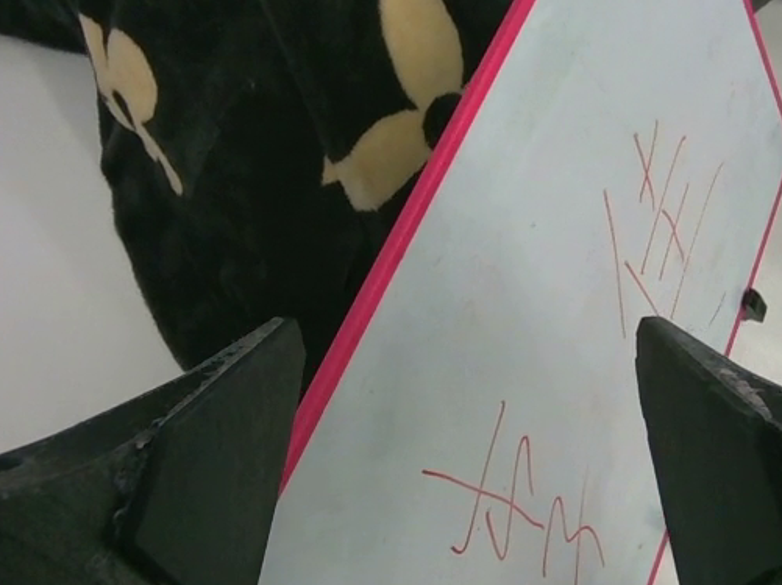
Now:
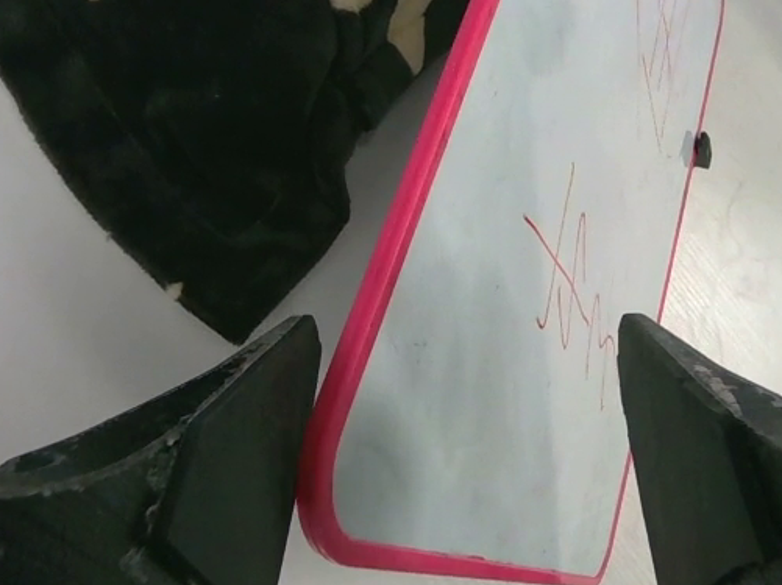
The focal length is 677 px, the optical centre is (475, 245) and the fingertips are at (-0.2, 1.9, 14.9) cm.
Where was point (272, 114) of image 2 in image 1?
[309, 290]
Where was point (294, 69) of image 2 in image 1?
[321, 261]
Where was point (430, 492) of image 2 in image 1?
out of view
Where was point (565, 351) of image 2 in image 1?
[503, 561]
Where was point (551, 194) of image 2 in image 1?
[466, 440]
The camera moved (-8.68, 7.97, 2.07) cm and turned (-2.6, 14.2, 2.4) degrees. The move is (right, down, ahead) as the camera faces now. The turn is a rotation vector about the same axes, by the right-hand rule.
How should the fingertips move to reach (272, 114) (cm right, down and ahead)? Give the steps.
In image 1: (309, 290)
Lens distortion: small
Without the rotation = (309, 290) rotated by (2.6, -14.2, -2.4) degrees = (118, 273)
Parallax in y = 273 - 114 = 159 px
Pixels from centre = 273 - 245 = 28 px
Depth = (focal length · move down - pixels from centre · move ahead) / parallax = (677 · 7.97 - 28 · 2.07) / 159 = (5395.69 - 57.96) / 159 = 5337.73 / 159 = 33.6 cm
Right of the camera = (x - centre x) · depth / focal length = (272 - 475) · 33.6 / 677 = -10.1 cm
Down from the camera = (y - centre y) · depth / focal length = (114 - 245) · 33.6 / 677 = -6.5 cm
Offset = (right, down, depth) - fingertips = (-10.1, -6.5, 33.6) - (-0.2, 1.9, 14.9) = (-9.9, -8.4, 18.7) cm
Between the fingers? no
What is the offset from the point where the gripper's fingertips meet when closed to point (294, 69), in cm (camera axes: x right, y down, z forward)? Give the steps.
In image 1: (321, 261)
Lens distortion: small
Without the rotation = (321, 261) rotated by (2.6, -14.2, -2.4) degrees = (130, 241)
Parallax in y = 241 - 69 = 172 px
Pixels from centre = 241 - 245 = -4 px
Depth = (focal length · move down - pixels from centre · move ahead) / parallax = (677 · 7.97 - (-4) · 2.07) / 172 = (5395.69 - (-8.28)) / 172 = 5403.97 / 172 = 31.4 cm
Right of the camera = (x - centre x) · depth / focal length = (294 - 475) · 31.4 / 677 = -8.4 cm
Down from the camera = (y - centre y) · depth / focal length = (69 - 245) · 31.4 / 677 = -8.2 cm
Offset = (right, down, depth) - fingertips = (-8.4, -8.2, 31.4) - (-0.2, 1.9, 14.9) = (-8.2, -10.1, 16.5) cm
Between the fingers? no
